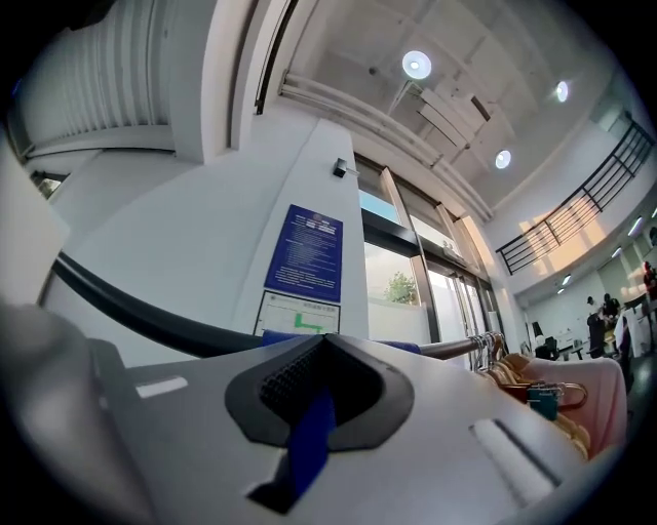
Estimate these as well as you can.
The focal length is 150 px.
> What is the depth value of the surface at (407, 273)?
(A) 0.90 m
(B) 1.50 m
(B)
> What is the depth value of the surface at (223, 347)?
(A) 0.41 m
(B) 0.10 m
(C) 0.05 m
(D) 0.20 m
(B)
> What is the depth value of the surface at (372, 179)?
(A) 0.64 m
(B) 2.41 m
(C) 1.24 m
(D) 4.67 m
(B)
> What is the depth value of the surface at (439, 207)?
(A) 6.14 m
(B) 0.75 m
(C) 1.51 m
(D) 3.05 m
(D)
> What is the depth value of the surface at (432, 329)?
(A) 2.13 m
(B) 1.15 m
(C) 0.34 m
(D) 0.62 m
(B)
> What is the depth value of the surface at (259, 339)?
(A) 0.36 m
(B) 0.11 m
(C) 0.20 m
(B)
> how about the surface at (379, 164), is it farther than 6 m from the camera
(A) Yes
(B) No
(B)
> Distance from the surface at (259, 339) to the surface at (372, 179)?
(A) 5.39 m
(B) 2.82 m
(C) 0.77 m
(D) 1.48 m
(B)
